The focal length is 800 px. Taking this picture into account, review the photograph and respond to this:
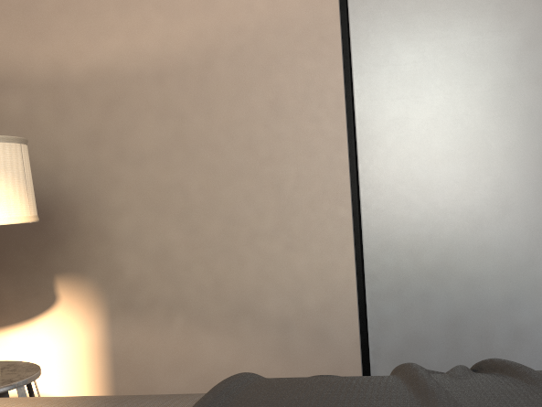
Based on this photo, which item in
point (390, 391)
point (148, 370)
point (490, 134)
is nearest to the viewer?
point (390, 391)

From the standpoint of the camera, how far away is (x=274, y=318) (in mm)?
3024

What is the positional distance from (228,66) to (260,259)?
73cm

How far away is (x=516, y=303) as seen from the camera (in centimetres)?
291

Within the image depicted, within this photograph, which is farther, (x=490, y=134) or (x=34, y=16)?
(x=34, y=16)

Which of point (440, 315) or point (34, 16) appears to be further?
point (34, 16)

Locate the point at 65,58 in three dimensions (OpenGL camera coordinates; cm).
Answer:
(-79, 56, -315)

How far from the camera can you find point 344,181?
296cm

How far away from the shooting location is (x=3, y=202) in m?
2.08

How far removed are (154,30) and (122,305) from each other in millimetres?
1058

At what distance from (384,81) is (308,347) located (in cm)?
103

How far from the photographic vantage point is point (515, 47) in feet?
9.47

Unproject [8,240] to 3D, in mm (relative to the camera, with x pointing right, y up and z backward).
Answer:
(-1019, -142, -3214)

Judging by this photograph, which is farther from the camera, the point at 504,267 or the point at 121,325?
the point at 121,325

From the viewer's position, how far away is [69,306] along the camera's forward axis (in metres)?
3.17

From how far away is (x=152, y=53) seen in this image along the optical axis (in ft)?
10.1

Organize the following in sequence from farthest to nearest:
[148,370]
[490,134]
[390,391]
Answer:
[148,370], [490,134], [390,391]

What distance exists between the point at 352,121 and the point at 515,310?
0.92 meters

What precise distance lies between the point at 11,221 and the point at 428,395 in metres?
1.37

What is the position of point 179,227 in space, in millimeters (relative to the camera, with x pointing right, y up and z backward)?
(-344, -90, -3085)

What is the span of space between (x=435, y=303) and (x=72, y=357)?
4.63ft

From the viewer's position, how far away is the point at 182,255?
3.08 metres

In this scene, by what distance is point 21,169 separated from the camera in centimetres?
216
